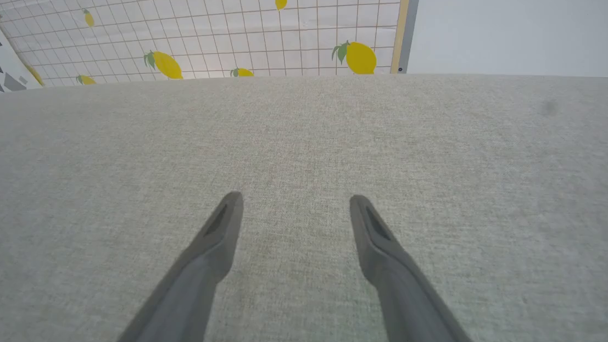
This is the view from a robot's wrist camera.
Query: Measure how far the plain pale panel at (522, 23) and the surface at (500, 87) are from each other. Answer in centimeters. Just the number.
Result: 78.4
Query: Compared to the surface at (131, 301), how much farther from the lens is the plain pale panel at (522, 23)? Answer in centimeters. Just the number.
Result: 67.4
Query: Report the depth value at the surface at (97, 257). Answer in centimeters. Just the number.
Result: 12.2
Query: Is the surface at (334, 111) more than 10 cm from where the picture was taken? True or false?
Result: True.
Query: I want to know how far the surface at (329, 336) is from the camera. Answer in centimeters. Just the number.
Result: 9.4
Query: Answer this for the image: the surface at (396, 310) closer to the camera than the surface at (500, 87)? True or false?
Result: True.
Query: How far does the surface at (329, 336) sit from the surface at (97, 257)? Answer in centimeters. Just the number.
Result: 11.3
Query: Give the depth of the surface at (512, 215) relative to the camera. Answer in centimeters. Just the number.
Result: 12.8
